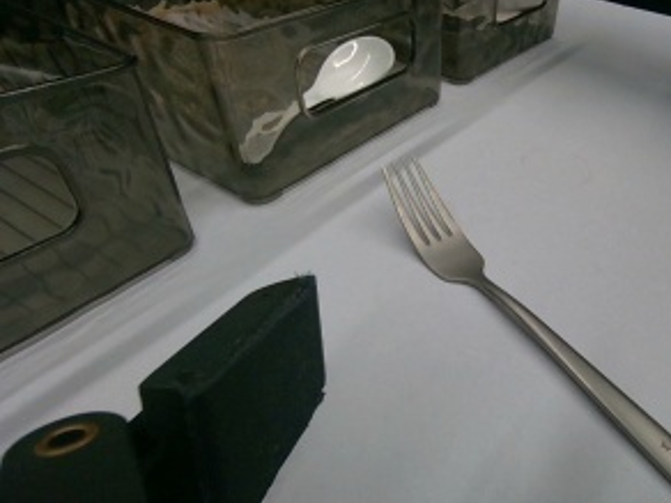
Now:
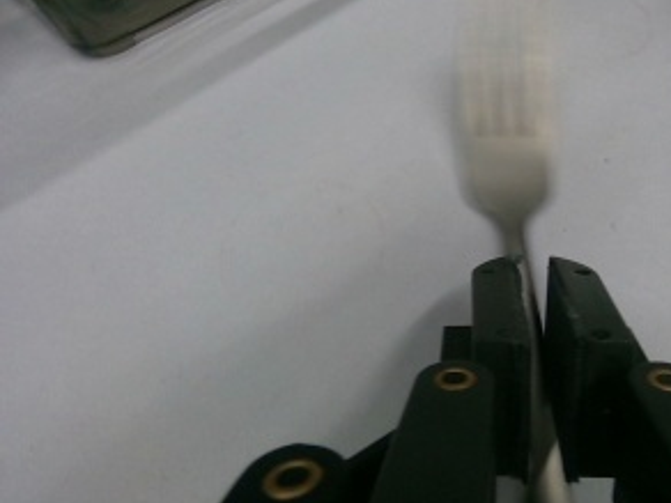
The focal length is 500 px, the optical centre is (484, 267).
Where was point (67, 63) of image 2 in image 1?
[240, 209]
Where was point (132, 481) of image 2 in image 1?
[364, 420]
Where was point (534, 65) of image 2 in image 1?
[530, 192]
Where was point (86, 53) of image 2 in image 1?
[251, 203]
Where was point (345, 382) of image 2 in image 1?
[474, 357]
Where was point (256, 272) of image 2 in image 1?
[401, 309]
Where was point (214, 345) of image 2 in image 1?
[389, 348]
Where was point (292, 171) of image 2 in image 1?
[405, 256]
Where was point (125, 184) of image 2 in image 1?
[302, 271]
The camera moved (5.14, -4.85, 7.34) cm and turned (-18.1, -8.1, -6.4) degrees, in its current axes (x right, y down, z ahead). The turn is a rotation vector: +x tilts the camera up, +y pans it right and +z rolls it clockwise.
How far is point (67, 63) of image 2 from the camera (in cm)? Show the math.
In image 1: (240, 209)
Lens distortion: small
With the camera's turn undone = (240, 209) rotated by (18.1, 8.1, 6.4) degrees = (321, 20)
Parallax in x = 321 - 67 = 254 px
Pixels from centre = 321 - 484 = -163 px
Depth = (focal length × move right - pixels from centre × move ahead) / parallax = (500 × 5.14 - (-163) × 7.34) / 254 = (2570 - (-1196.42)) / 254 = 3766.42 / 254 = 14.8 cm
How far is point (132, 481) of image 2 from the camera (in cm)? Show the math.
In image 1: (364, 420)
Lens distortion: small
With the camera's turn undone = (364, 420) rotated by (18.1, 8.1, 6.4) degrees = (434, 247)
Parallax in x = 434 - 132 = 302 px
Pixels from centre = 434 - 484 = -50 px
Depth = (focal length × move right - pixels from centre × move ahead) / parallax = (500 × 5.14 - (-50) × 7.34) / 302 = (2570 - (-367)) / 302 = 2937 / 302 = 9.7 cm
